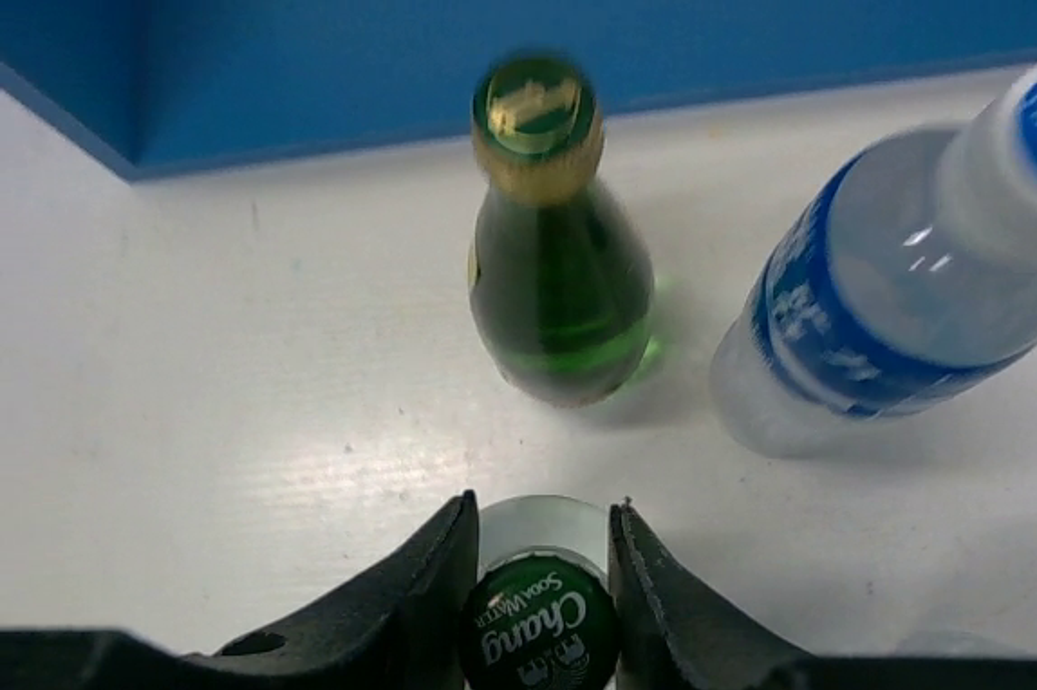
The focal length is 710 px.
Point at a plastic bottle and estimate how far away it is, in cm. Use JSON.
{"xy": [925, 271], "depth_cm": 14.6}
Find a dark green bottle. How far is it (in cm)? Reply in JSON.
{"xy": [560, 266], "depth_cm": 18.9}
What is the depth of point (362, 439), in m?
0.321
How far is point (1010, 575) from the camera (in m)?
0.304
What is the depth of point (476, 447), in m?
0.319
